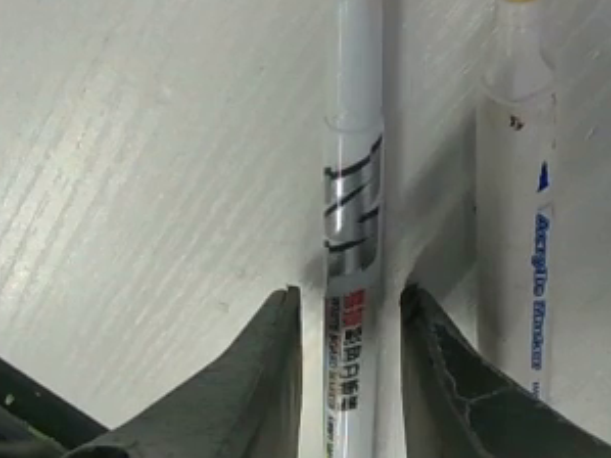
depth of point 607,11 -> 109 mm
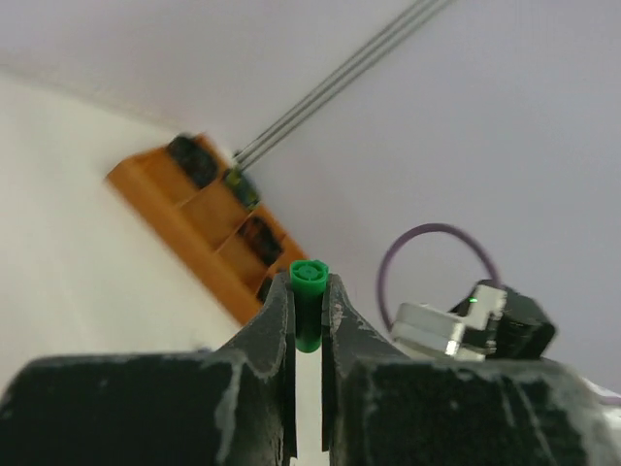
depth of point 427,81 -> 794 mm
